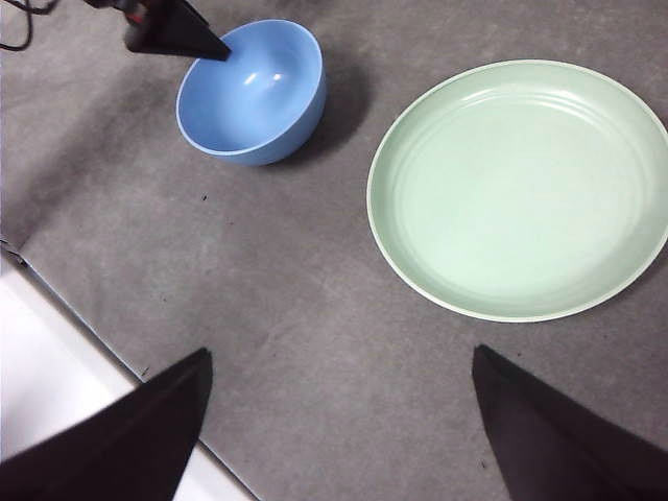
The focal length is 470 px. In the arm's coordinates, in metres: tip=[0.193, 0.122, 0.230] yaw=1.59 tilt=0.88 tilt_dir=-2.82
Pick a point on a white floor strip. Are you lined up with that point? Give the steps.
White floor strip: at (64, 397)
Spot straight below the gripper: (453, 434)
Error right in the image ≈ -0.315 m
Error up in the image ≈ 0.034 m
Image right, in the arm's axes = (cos(yaw), sin(yaw)) = (cos(1.59), sin(1.59)) = (-0.019, 1.000)
Image up, in the arm's axes = (-sin(yaw), cos(yaw)) = (-1.000, -0.019)
Move = error right · image right + error up · image up = -0.315 · (-0.019, 1.000) + 0.034 · (-1.000, -0.019) = (-0.028, -0.316) m
Target = tip + move = (0.193, 0.122) + (-0.028, -0.316) = (0.165, -0.194) m
Length of the move = √((-0.028)² + (-0.316)²) = 0.317 m
Lined up (within 0.02 m)? 0.317 ≥ 0.02, so no
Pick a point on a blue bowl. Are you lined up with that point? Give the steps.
Blue bowl: at (251, 88)
Spot straight below the gripper: (453, 434)
Error right in the image ≈ -0.155 m
Error up in the image ≈ 0.307 m
Image right, in the arm's axes = (cos(yaw), sin(yaw)) = (cos(1.59), sin(1.59)) = (-0.019, 1.000)
Image up, in the arm's axes = (-sin(yaw), cos(yaw)) = (-1.000, -0.019)
Move = error right · image right + error up · image up = -0.155 · (-0.019, 1.000) + 0.307 · (-1.000, -0.019) = (-0.304, -0.161) m
Target = tip + move = (0.193, 0.122) + (-0.304, -0.161) = (-0.111, -0.039) m
Length of the move = √((-0.304)² + (-0.161)²) = 0.344 m
Lined up (within 0.02 m)? 0.344 ≥ 0.02, so no
